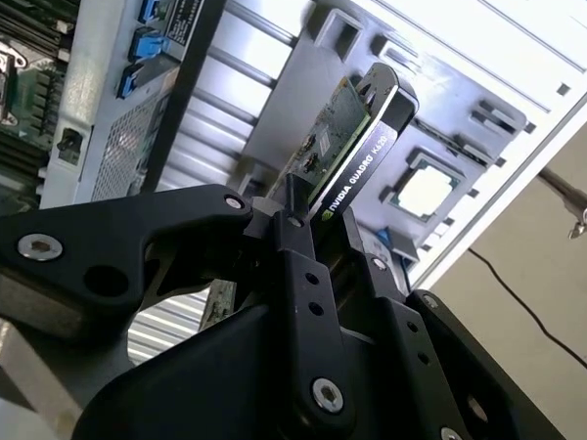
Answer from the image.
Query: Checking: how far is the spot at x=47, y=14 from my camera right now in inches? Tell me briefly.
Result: 11.8 in.
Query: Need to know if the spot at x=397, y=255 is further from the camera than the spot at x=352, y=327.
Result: yep
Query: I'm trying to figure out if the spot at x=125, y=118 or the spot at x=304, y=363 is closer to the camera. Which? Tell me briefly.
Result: The spot at x=304, y=363, it seems.
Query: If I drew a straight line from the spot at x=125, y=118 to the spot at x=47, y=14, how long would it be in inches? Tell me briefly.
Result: I'd say 5.6 in.
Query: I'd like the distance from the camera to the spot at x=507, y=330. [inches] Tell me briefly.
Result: Maybe 66.4 in.
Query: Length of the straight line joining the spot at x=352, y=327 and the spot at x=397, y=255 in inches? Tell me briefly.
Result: ~11.9 in
